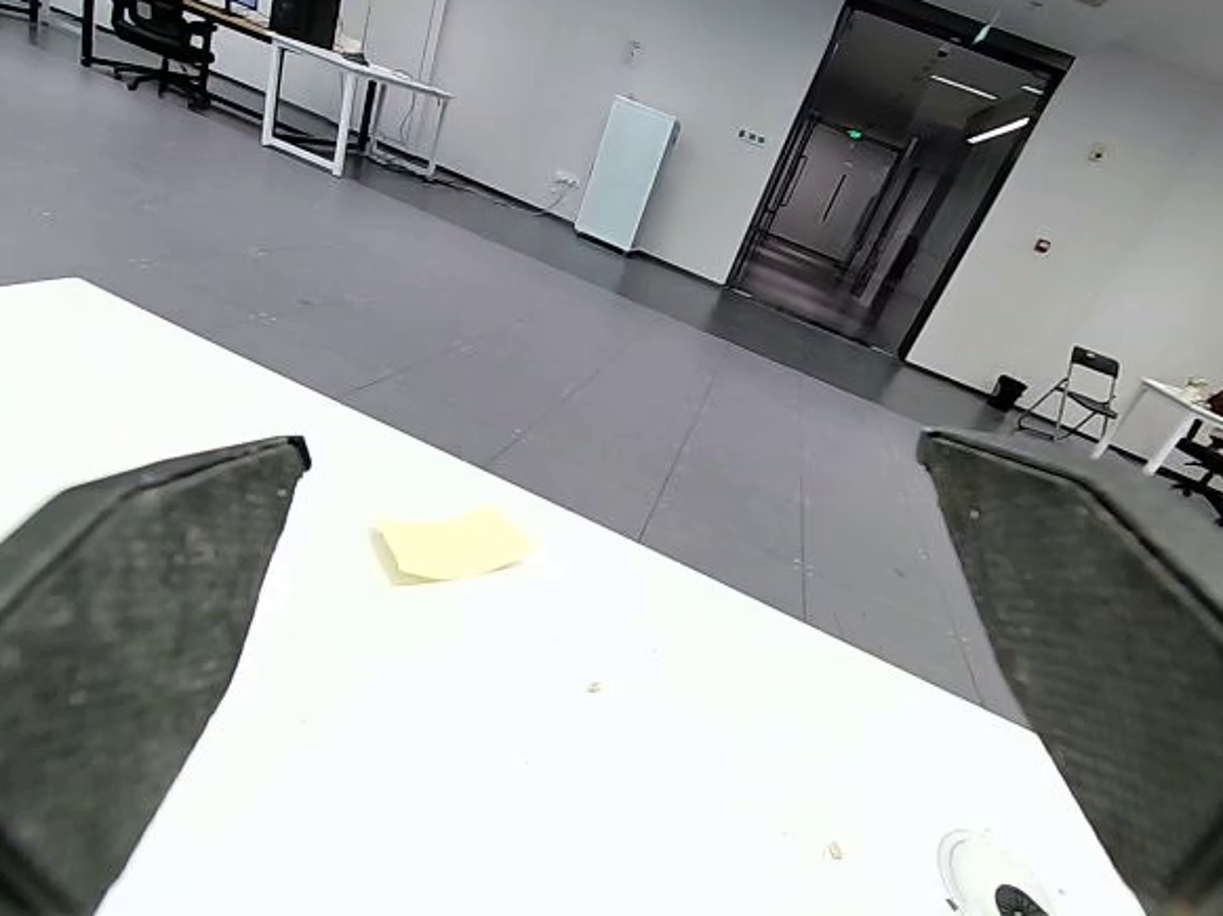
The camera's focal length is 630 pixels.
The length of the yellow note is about 8.8cm.
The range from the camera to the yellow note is 38.1cm.
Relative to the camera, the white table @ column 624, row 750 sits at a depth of 29.7cm.
